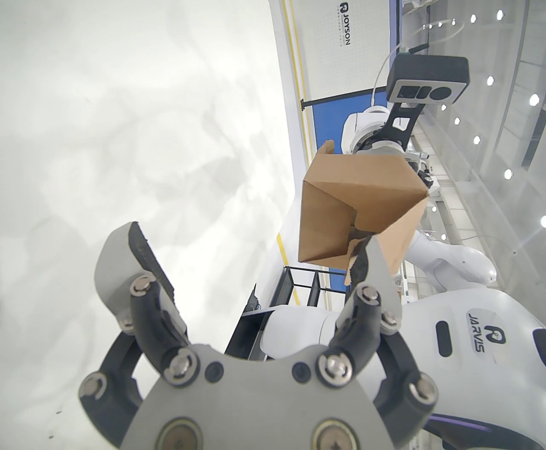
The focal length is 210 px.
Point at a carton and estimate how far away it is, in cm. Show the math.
Position in the image: (353, 197)
Endpoints: (301, 199), (420, 219)
Size in pixels = √((420 - 301)² + (219 - 199)²) = 121 px
Real size ≈ 8.1 cm
Distance = focal length × real size / size in pixels = 210 × 8.1 / 121 = 14.1 cm
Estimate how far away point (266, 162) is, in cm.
54.9
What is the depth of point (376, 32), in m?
1.982
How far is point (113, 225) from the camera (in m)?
0.203
